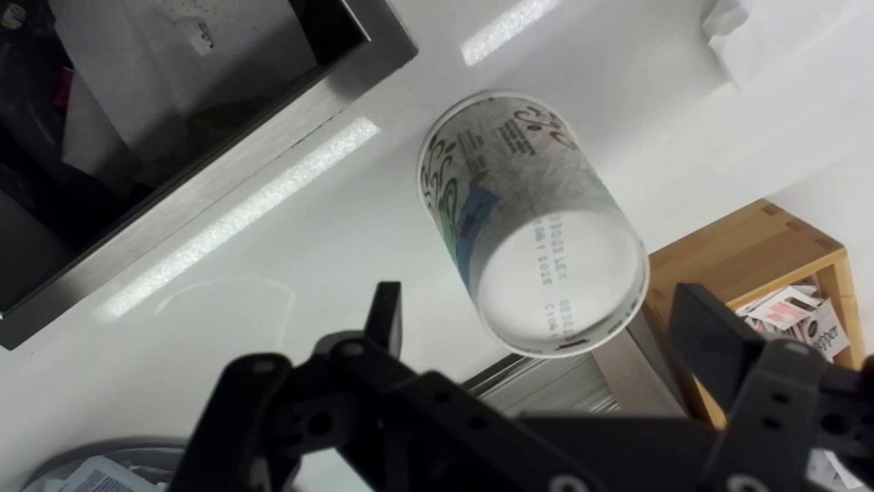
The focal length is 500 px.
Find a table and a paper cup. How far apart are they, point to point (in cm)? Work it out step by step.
Table: pixel (341, 225), depth ≈ 27.6 cm
Paper cup: pixel (532, 225), depth ≈ 15.8 cm
Offset across the image ≈ 8.4 cm
Depth offset = 27.6 - 15.8 = 11.8 cm
Straight-line distance = √(offset across the image² + depth offset²) = √(8.4² + 11.8²) = 14.5 cm
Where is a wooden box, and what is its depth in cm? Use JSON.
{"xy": [738, 255], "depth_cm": 26.7}
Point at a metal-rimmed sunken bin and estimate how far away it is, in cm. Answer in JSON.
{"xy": [211, 179], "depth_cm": 25.5}
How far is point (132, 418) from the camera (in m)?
0.326
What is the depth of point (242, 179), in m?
0.257
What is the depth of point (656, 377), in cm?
24.9
